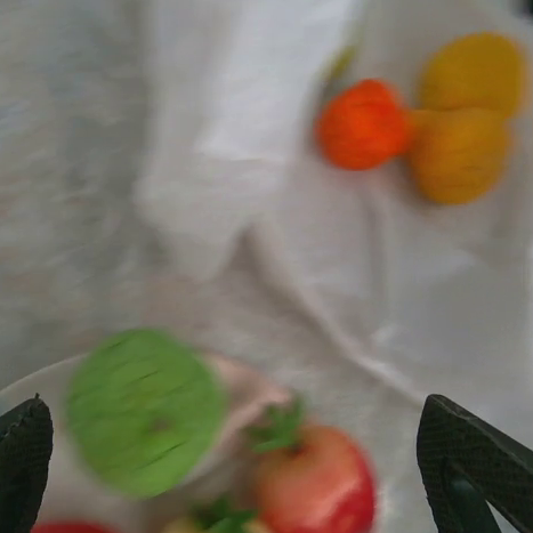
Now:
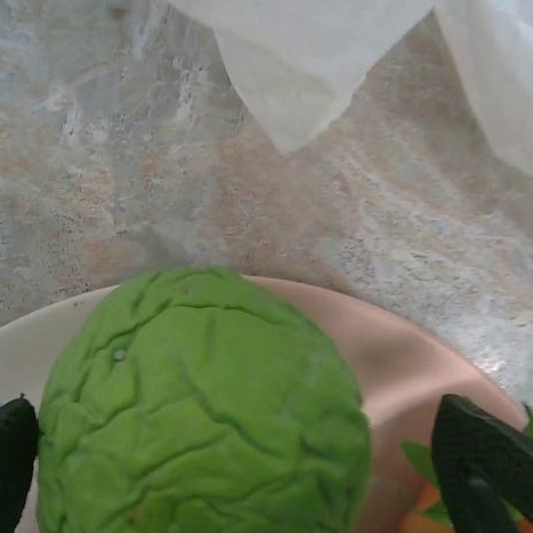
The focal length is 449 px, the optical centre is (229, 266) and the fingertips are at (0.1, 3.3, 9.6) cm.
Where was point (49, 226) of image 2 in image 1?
[48, 326]
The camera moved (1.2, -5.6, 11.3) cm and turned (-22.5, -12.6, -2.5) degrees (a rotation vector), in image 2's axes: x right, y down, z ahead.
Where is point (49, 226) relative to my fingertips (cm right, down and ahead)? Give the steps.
In image 1: (48, 326)
Lens distortion: small
With the camera's turn undone = (48, 326) rotated by (22.5, 12.6, 2.5) degrees = (154, 142)
Shift in x = 154 − 49 = 105 px
Pixels from centre = 154 − 229 = -75 px
Depth = (focal length × move right − pixels from centre × move ahead) / shift = (449 × 1.2 − (-75) × 11.3) / 105 = (538.8 − (-847.5)) / 105 = 1386.3 / 105 = 13.2 cm
Right of the camera = (x − centre x) × depth / focal length = (49 − 229) × 13.2 / 449 = -5.3 cm
Down from the camera = (y − centre y) × depth / focal length = (226 − 266) × 13.2 / 449 = -1.2 cm
From the fingertips = (right, down, depth) − fingertips = (-5.3, -1.2, 13.2) − (0.1, 3.3, 9.6) = (-5.4, -4.5, 3.6) cm
Between the fingers? no
